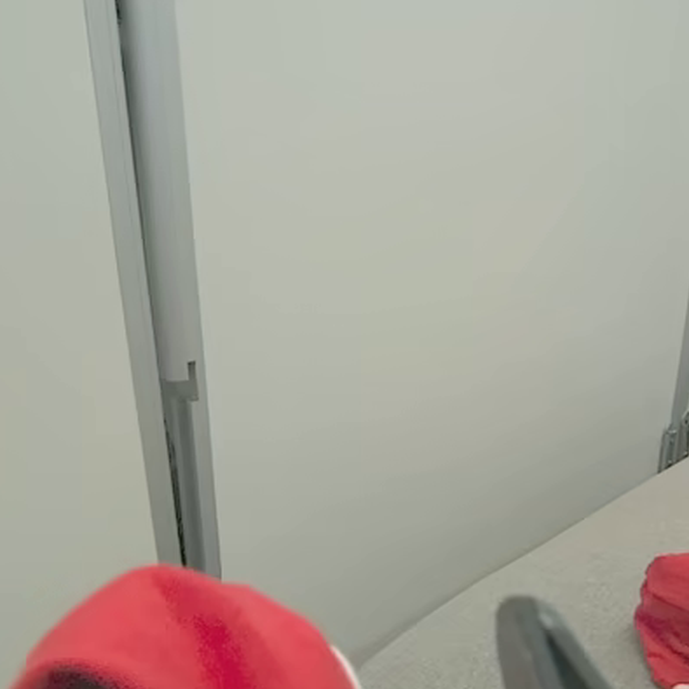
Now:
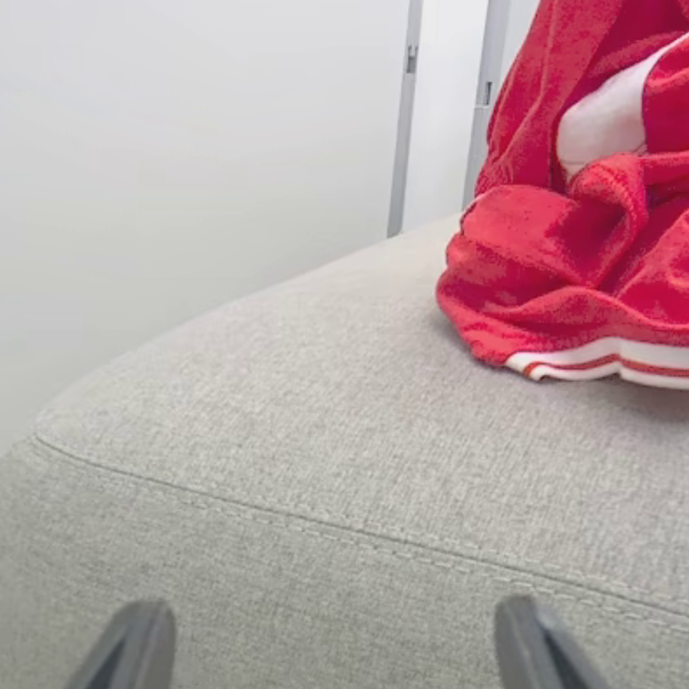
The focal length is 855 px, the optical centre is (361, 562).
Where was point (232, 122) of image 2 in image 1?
[527, 366]
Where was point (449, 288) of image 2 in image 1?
[642, 618]
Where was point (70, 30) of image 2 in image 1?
[403, 339]
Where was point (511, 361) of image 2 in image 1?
out of view
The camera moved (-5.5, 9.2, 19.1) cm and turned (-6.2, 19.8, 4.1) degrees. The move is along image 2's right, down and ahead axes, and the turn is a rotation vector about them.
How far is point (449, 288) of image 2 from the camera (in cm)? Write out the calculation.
In image 1: (642, 618)
Lens distortion: small
With the camera's turn undone = (642, 618) rotated by (6.2, -19.8, -4.1) degrees = (337, 515)
Shift in y = 515 - 288 = 227 px
Pixels from centre = 515 - 562 = -47 px
Depth = (focal length * move down - pixels from centre * move ahead) / shift = (855 * 9.2 - (-47) * 19.1) / 227 = (7866 - (-897.7)) / 227 = 8763.7 / 227 = 38.6 cm
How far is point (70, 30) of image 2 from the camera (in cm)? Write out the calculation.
In image 1: (403, 339)
Lens distortion: too large to triangulate
Depth ≈ 66.9 cm
